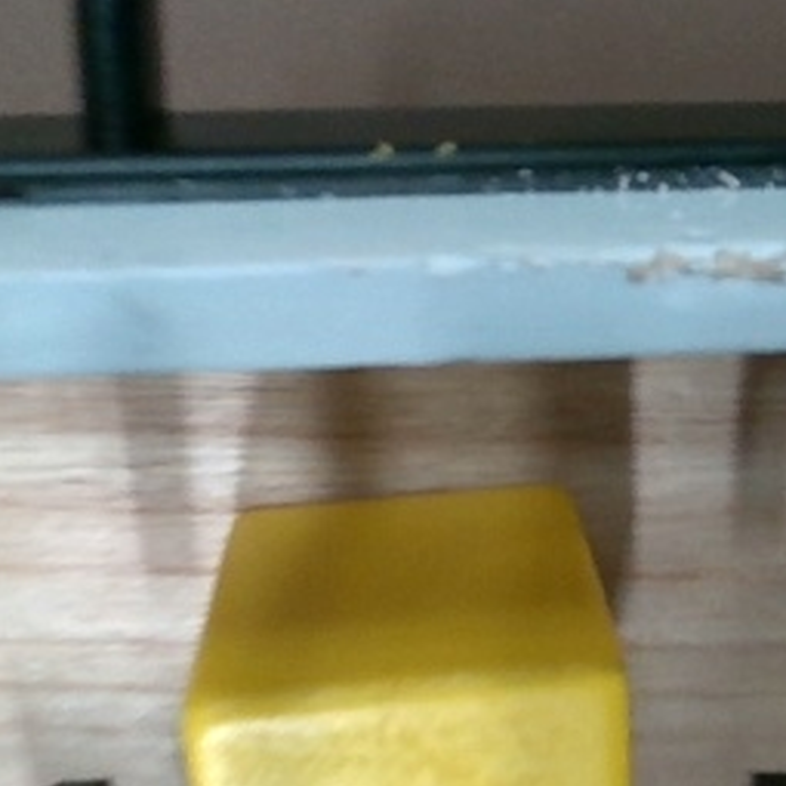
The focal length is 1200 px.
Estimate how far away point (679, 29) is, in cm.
26.7
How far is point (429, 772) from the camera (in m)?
0.137
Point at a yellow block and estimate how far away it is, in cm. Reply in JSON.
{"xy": [405, 719], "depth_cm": 13.5}
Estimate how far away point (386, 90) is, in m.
0.267
